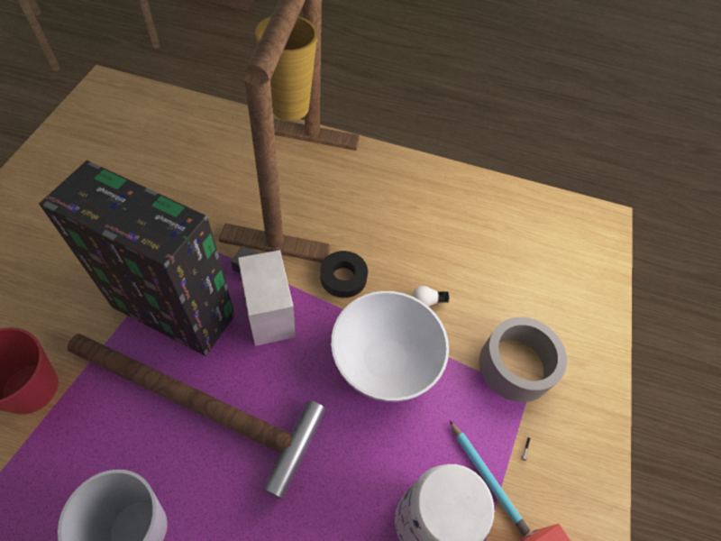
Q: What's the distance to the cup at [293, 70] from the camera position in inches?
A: 23.4
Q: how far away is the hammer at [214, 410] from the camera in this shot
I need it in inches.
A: 23.9
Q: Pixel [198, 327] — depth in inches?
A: 24.0
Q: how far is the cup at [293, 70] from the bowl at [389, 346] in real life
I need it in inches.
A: 14.3
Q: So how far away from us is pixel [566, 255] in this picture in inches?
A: 31.5
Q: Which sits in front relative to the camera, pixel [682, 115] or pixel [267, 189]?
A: pixel [267, 189]
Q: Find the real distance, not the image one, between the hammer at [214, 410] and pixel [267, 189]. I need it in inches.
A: 10.7
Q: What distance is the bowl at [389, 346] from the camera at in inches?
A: 27.2
